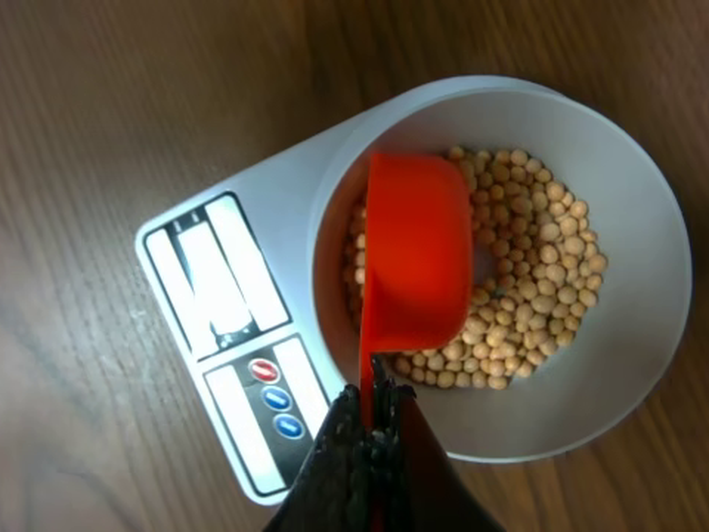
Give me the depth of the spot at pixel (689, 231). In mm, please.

About 224 mm

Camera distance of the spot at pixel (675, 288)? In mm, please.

About 146 mm

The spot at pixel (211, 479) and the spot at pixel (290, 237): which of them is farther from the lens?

The spot at pixel (211, 479)

